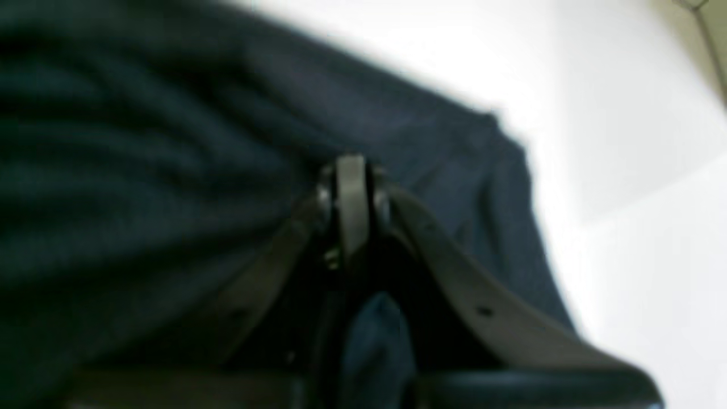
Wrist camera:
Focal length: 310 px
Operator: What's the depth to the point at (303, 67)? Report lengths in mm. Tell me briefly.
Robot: The point at (303, 67) appears at a camera distance of 146 mm.
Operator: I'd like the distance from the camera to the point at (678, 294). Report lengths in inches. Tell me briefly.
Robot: Seen from the camera, the point at (678, 294) lies at a depth of 6.3 in.
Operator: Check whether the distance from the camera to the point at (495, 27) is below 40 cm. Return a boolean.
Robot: true
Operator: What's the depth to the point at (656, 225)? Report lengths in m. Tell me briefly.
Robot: The camera sees the point at (656, 225) at a depth of 0.169 m.
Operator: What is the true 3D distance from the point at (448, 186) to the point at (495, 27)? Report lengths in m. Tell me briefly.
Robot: distance from the point at (448, 186) to the point at (495, 27) is roughly 0.112 m
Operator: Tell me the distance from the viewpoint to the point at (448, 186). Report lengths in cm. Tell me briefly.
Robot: The camera sees the point at (448, 186) at a depth of 13.7 cm.
